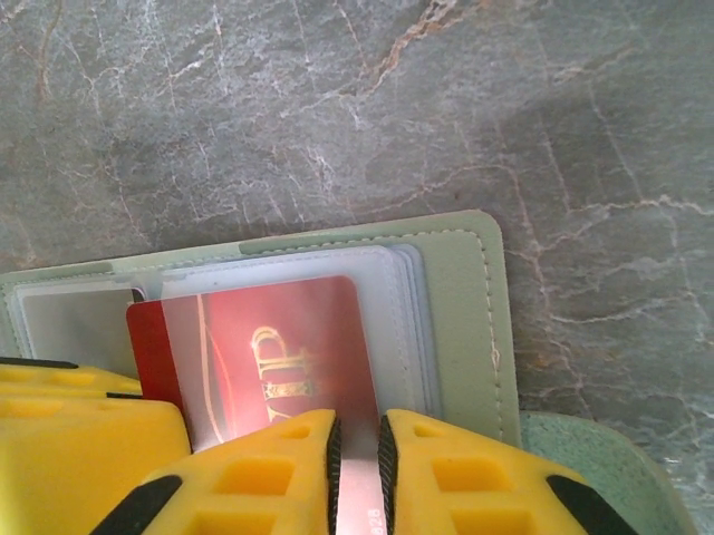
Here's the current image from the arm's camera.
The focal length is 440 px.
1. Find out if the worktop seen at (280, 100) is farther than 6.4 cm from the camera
yes
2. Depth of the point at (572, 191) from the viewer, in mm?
Close to 76 mm.
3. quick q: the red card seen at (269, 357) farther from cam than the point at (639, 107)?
yes
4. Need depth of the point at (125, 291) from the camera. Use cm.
Around 11.4 cm.
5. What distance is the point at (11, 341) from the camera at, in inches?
Approximately 6.0 in.
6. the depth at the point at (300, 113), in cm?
Approximately 9.3 cm.
